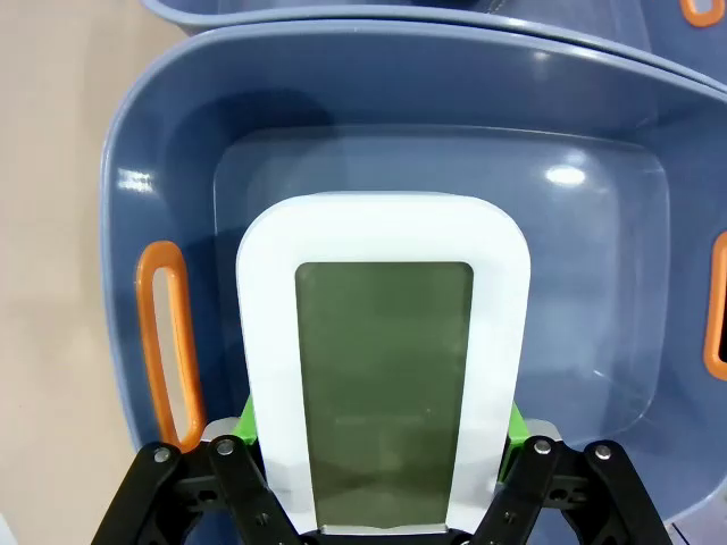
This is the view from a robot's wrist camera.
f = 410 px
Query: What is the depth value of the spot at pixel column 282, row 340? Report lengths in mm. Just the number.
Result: 94
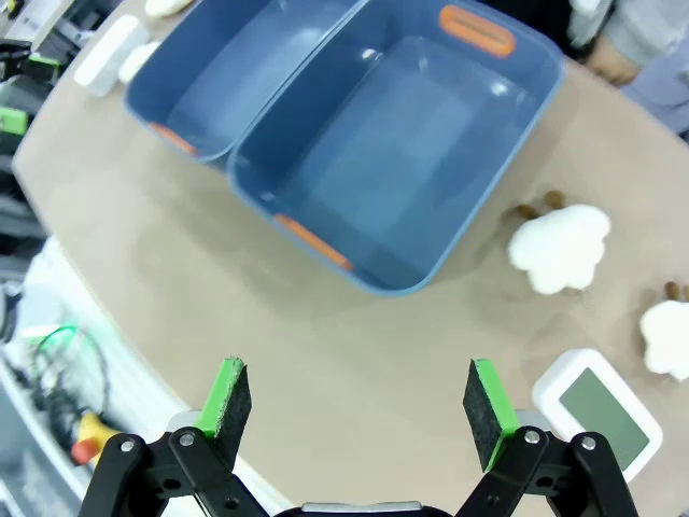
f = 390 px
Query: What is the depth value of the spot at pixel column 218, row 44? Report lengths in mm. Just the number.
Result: 446
